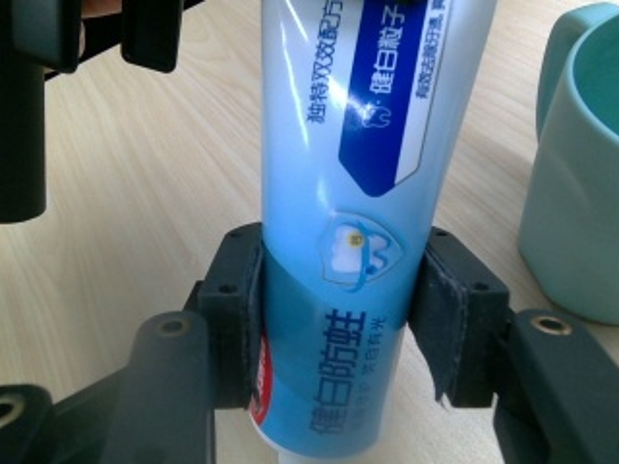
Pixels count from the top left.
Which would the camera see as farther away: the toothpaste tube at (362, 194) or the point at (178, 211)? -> point at (178, 211)
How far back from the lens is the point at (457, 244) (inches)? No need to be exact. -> 4
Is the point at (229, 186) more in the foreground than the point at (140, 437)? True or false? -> false
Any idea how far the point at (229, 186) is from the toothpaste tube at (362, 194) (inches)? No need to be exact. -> 8
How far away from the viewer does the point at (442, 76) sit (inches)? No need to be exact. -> 3
